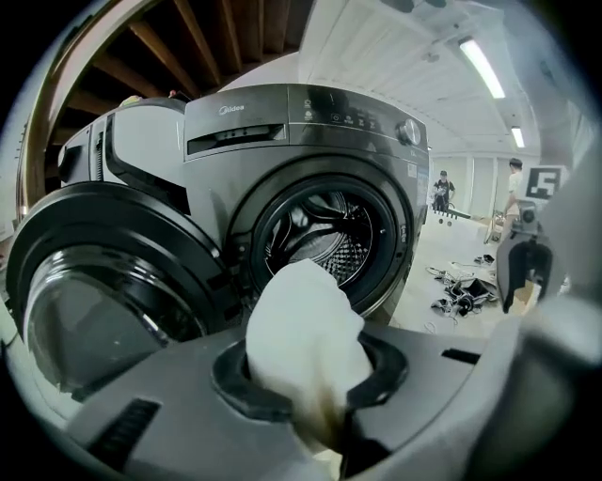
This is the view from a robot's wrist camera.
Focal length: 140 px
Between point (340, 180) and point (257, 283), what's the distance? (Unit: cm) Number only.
28.2

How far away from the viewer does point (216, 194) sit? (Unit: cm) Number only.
22.3

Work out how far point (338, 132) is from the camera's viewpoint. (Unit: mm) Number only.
218

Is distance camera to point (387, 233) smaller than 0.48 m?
Yes

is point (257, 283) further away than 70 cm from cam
No

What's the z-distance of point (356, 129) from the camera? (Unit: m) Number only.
0.220

